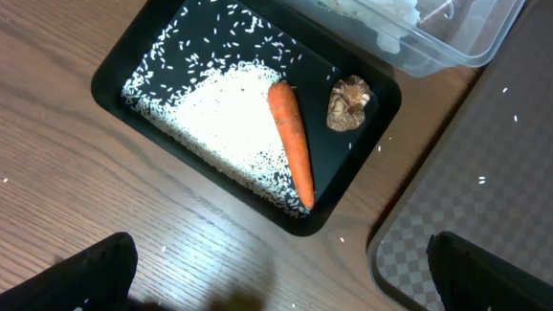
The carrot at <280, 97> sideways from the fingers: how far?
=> left 0.4 centimeters
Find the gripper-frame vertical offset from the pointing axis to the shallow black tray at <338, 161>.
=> down 10.2 centimeters
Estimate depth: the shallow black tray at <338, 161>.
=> approx. 34.6 centimeters
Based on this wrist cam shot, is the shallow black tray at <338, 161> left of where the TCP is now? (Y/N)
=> N
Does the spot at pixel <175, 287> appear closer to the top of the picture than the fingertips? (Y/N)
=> N
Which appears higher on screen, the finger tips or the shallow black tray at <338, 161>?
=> the shallow black tray at <338, 161>
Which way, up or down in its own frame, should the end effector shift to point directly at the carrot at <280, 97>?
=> down
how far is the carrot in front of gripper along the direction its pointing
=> approx. 24.1 centimeters
